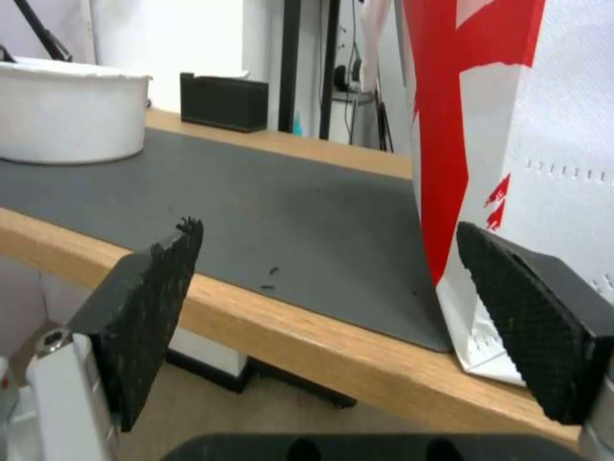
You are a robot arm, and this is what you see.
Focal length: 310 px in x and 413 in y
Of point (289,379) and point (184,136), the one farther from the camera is point (289,379).
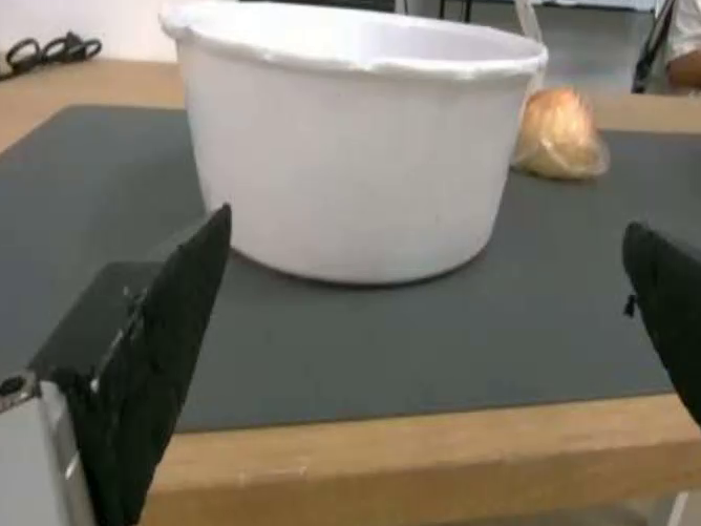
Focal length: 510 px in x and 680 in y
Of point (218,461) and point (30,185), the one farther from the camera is point (30,185).
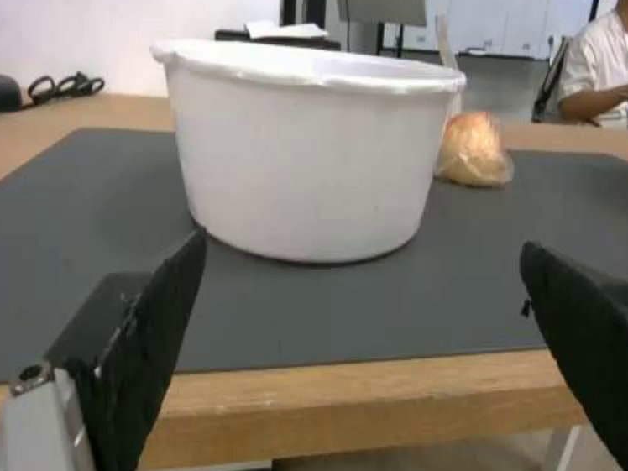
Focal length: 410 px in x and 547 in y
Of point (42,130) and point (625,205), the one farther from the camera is point (42,130).
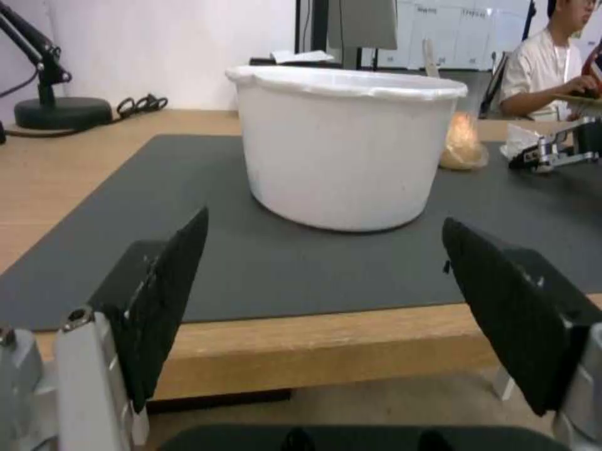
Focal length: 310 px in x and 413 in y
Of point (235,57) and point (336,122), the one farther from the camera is point (235,57).
